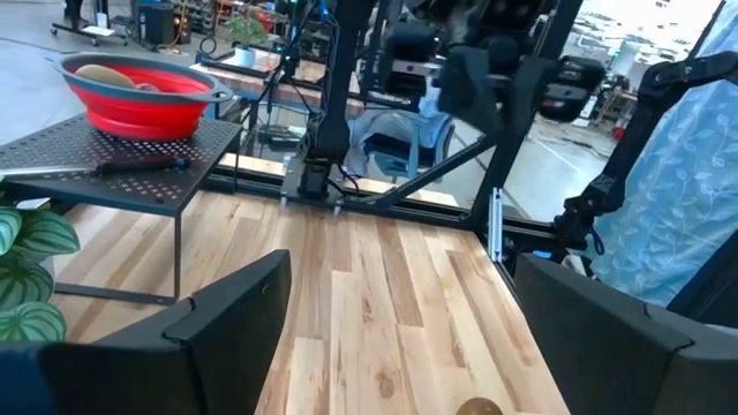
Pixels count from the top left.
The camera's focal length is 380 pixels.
### I need the approach-axis distance from the fingertips to the black perforated stand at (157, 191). Round it.
around 12 inches

### Is the black perforated stand left or right of the gripper, and by how much? Round it.
10 inches left

